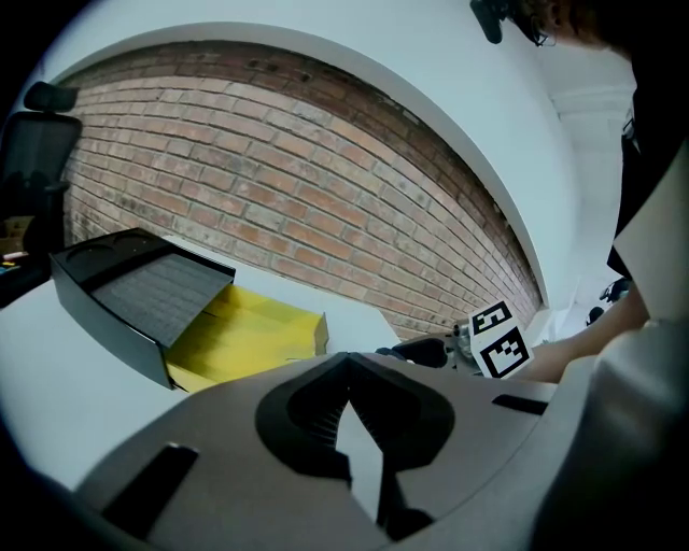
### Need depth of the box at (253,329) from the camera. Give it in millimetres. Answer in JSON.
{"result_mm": 256}

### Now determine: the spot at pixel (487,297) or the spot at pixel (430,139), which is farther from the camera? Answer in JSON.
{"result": "spot at pixel (487,297)"}

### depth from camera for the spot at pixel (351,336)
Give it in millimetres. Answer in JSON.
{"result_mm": 391}

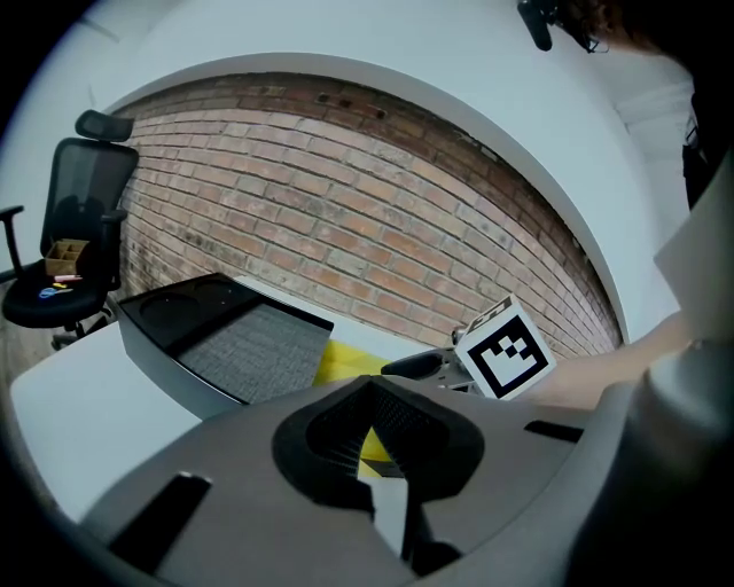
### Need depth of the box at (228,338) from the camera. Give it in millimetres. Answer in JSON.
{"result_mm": 177}

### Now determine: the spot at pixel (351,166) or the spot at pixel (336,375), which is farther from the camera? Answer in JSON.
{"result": "spot at pixel (351,166)"}

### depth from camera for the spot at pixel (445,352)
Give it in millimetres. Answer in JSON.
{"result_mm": 212}

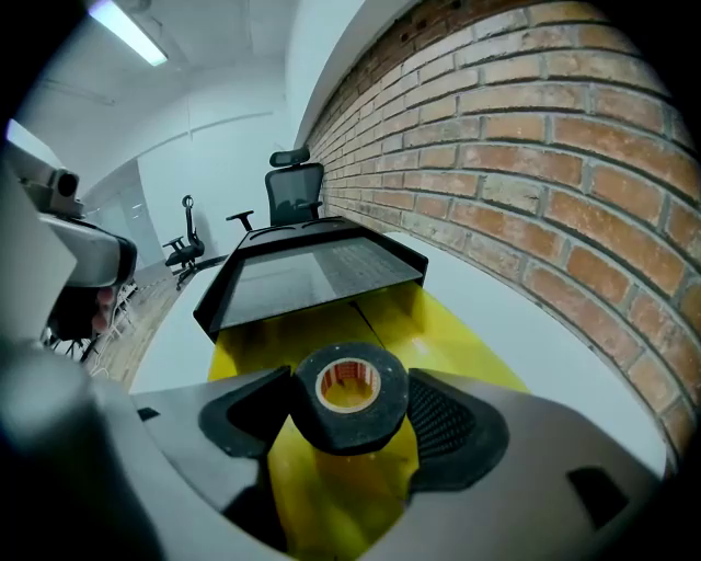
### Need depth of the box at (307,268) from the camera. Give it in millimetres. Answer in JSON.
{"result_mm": 177}

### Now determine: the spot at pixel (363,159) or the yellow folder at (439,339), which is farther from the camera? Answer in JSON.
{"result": "spot at pixel (363,159)"}

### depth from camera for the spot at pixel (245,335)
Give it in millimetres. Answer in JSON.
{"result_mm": 161}

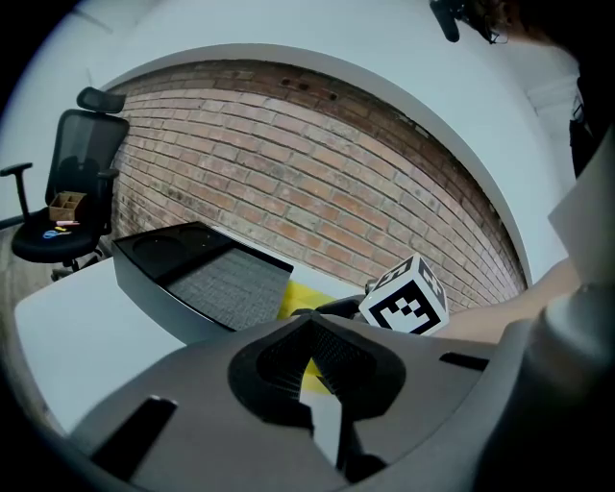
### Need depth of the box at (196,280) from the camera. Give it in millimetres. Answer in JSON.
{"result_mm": 167}

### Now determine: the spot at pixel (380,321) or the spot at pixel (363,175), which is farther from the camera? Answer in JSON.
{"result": "spot at pixel (363,175)"}

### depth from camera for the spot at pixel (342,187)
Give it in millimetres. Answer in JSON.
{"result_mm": 478}

